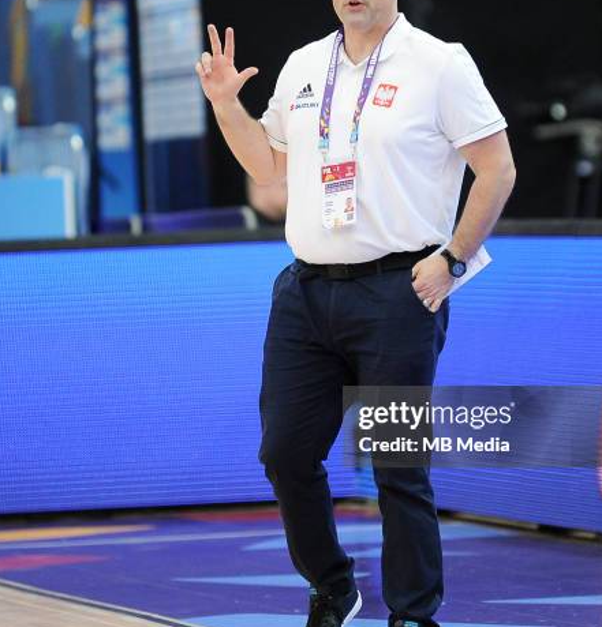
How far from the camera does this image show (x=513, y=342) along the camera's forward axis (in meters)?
15.0

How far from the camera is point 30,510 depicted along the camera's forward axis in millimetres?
15876

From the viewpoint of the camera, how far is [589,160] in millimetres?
30643

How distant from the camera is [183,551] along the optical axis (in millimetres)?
14419

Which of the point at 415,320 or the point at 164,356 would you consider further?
the point at 164,356

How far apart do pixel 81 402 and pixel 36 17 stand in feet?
34.7

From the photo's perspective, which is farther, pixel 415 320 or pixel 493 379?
pixel 493 379

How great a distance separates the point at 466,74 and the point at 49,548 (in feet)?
16.3

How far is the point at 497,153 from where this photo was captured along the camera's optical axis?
10062mm

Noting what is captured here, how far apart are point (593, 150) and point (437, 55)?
67.4 feet

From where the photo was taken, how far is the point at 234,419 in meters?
16.0

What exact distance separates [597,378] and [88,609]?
2.90m

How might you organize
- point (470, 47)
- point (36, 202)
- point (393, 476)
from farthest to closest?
point (470, 47) > point (36, 202) > point (393, 476)

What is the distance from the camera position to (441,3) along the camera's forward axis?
30.2 metres

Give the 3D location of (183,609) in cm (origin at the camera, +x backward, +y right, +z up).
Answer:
(-1214, -37, -92)

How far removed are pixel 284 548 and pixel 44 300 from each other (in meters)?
1.91

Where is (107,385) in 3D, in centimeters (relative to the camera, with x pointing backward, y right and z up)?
(-1587, -79, -29)

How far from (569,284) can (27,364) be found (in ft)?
7.98

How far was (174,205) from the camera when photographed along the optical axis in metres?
26.3

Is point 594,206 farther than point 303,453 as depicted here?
Yes

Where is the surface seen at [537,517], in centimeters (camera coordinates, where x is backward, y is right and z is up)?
(-1493, 90, -78)

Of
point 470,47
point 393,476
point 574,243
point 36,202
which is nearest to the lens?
point 393,476

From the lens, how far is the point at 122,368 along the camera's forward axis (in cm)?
1589
